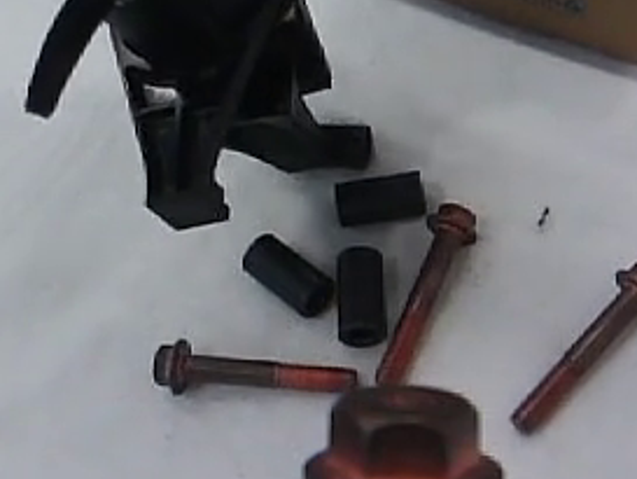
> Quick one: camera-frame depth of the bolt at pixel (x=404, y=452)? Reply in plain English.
10.6 cm or so.
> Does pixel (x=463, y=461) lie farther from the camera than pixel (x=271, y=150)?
No
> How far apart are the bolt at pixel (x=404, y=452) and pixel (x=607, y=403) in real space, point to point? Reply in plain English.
Somewhere around 30.0 cm.
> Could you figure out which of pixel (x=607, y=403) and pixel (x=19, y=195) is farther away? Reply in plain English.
The farther one is pixel (x=19, y=195).
